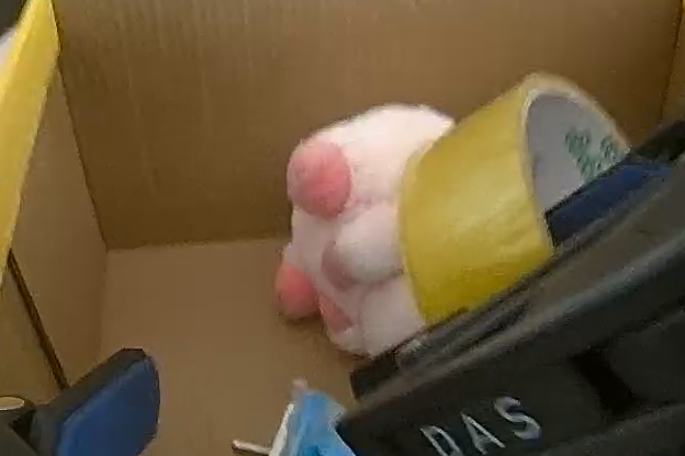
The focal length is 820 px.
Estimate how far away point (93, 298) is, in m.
0.279
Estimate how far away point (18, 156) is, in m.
0.202
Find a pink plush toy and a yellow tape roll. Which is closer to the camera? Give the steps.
Pink plush toy: at (344, 174), depth ≈ 23.5 cm
Yellow tape roll: at (471, 215), depth ≈ 20.4 cm
Compare the depths: 20.4 < 23.5
Closer to the camera: yellow tape roll
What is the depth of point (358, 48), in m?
0.282
